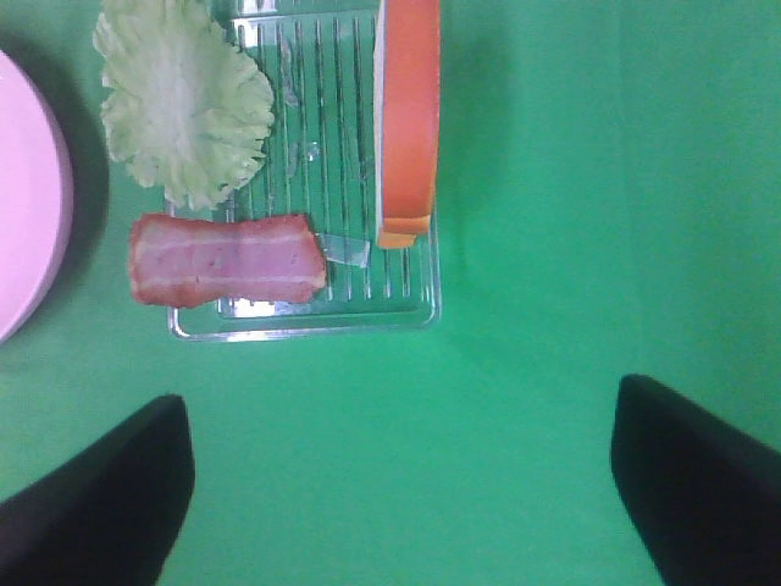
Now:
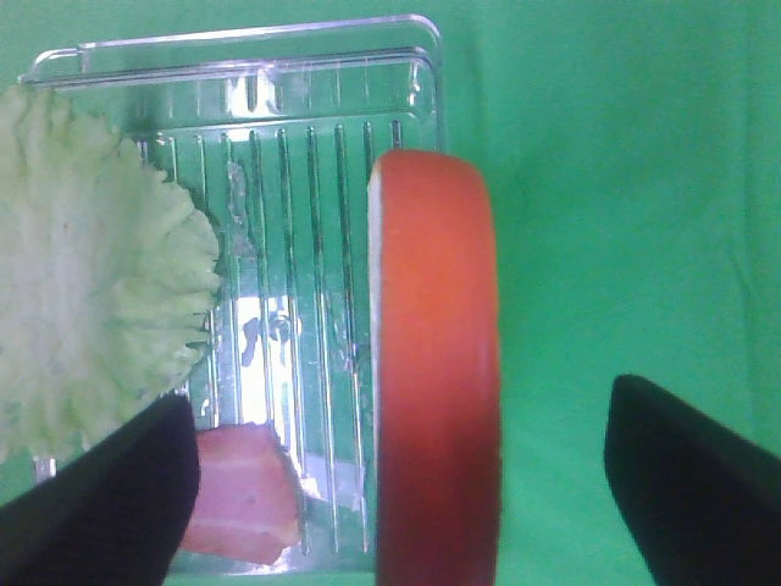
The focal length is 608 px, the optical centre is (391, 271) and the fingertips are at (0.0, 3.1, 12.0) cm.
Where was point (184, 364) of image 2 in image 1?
[250, 171]
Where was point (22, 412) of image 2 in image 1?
[160, 164]
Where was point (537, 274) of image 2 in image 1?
[485, 118]
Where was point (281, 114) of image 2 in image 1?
[316, 9]
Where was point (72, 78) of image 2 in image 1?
out of view
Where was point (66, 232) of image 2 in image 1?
[181, 69]
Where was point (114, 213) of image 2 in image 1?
[206, 68]
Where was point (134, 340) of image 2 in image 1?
[218, 149]
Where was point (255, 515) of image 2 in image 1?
[296, 271]
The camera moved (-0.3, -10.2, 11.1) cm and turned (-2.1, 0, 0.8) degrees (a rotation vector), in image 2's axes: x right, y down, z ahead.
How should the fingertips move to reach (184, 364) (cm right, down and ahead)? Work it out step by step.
In image 1: (250, 171)
Lens distortion: small
With the camera's turn undone = (250, 171) rotated by (2.1, 0, -0.8) degrees = (248, 150)
Disparity in y = 150 - 364 = -214 px
Pixels from centre = 150 - 271 = -121 px
Depth = (focal length × move down - pixels from centre × move ahead) / disparity = (608 × (-10.2) - (-121) × 11.1) / (-214) = (-6201.6 - (-1343.1)) / (-214) = -4858.5 / (-214) = 22.7 cm
Right of the camera = (x - centre x) × depth / focal length = (184 - 391) × 22.7 / 608 = -7.7 cm
Down from the camera = (y - centre y) × depth / focal length = (364 - 271) × 22.7 / 608 = 3.5 cm
From the fingertips = (right, down, depth) - fingertips = (-7.7, 3.5, 22.7) - (0.0, 3.1, 12.0) = (-7.7, 0.4, 10.7) cm
Between the fingers? no
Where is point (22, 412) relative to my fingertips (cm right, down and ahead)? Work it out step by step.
In image 1: (160, 164)
Lens distortion: small
With the camera's turn undone = (160, 164) rotated by (2.1, 0, -0.8) degrees = (157, 144)
Disparity in y = 144 - 412 = -268 px
Pixels from centre = 144 - 271 = -127 px
Depth = (focal length × move down - pixels from centre × move ahead) / disparity = (608 × (-10.2) - (-127) × 11.1) / (-268) = (-6201.6 - (-1409.7)) / (-268) = -4791.9 / (-268) = 17.9 cm
Right of the camera ≈ -10.7 cm
Down from the camera ≈ 4.1 cm
From the fingertips = (right, down, depth) - fingertips = (-10.7, 4.1, 17.9) - (0.0, 3.1, 12.0) = (-10.7, 1.0, 5.9) cm
Between the fingers? no
